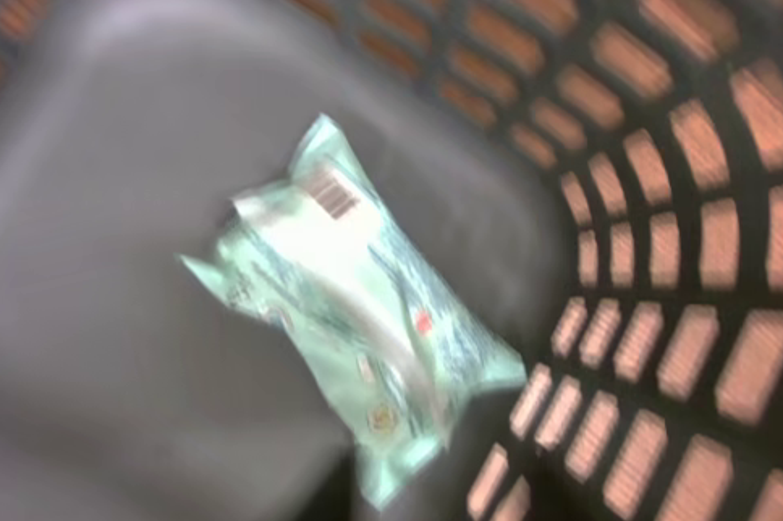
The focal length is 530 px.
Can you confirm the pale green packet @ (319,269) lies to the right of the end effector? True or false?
False
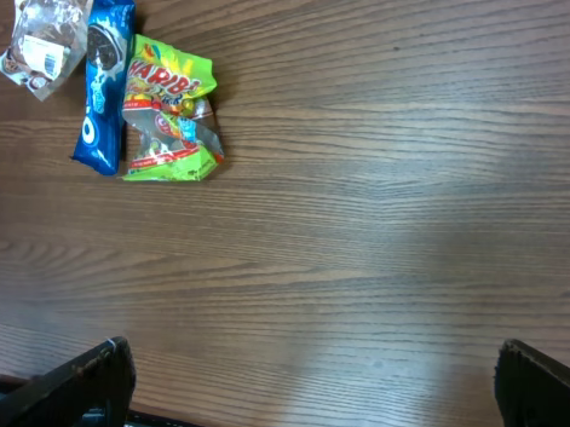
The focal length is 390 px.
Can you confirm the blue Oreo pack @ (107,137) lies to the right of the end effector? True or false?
False
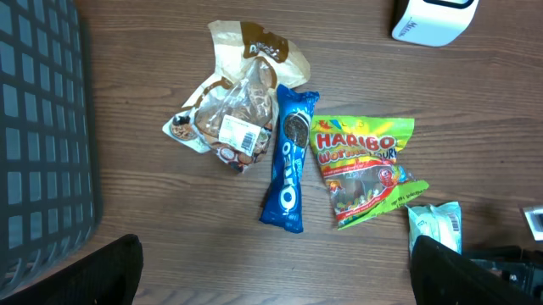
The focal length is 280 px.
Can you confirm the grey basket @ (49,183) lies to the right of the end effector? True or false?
False
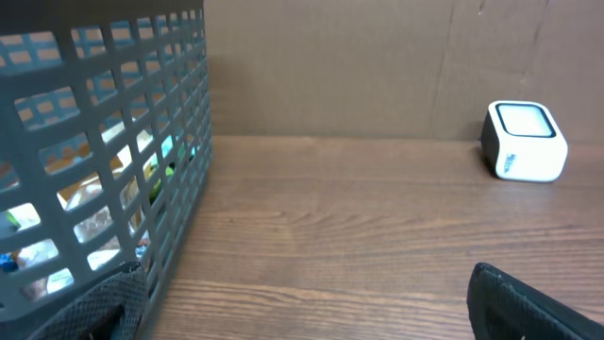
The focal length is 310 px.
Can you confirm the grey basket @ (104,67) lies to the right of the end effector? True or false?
False
